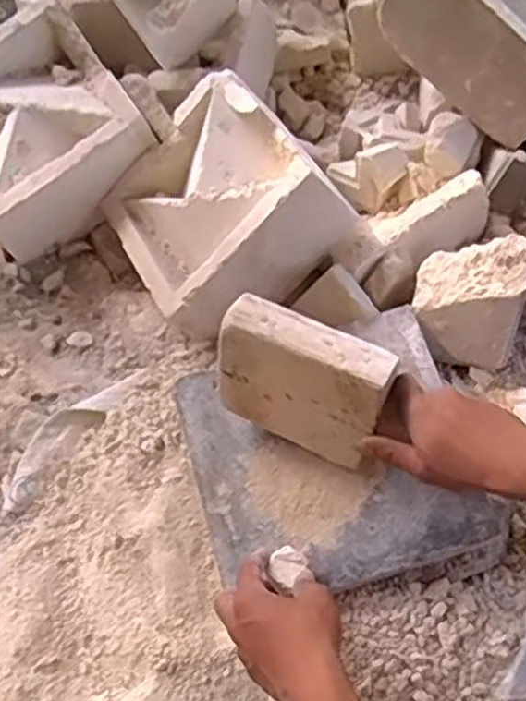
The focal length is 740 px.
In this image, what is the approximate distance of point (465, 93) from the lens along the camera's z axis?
821 millimetres

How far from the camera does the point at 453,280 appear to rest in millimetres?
728

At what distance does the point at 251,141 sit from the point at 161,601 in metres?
0.46

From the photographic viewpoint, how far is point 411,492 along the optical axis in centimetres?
63.2

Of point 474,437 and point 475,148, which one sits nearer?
point 474,437

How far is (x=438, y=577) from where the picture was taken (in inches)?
24.39

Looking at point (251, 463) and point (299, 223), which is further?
point (299, 223)

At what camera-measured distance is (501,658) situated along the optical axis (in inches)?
23.32

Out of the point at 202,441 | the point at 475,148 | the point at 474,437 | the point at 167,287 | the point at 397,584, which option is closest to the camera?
the point at 474,437

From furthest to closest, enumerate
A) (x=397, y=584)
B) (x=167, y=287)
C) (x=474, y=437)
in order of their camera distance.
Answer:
(x=167, y=287), (x=397, y=584), (x=474, y=437)

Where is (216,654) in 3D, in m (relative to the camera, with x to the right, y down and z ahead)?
(-0.039, 0.254, 0.585)

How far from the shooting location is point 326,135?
956mm

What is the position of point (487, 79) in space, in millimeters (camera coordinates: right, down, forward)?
(231, -267, 795)

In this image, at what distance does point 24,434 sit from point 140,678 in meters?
0.28

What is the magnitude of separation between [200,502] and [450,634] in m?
0.25

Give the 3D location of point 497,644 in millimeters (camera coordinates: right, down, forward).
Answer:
(206, 256, 596)

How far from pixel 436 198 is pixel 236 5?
1.021 ft

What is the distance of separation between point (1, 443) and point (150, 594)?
0.26 m

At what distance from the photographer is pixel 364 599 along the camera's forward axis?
2.002 feet

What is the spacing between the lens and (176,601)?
61.0 cm

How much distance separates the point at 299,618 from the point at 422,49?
607 mm

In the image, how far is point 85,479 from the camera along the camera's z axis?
2.346 ft

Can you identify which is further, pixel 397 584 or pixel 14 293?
pixel 14 293
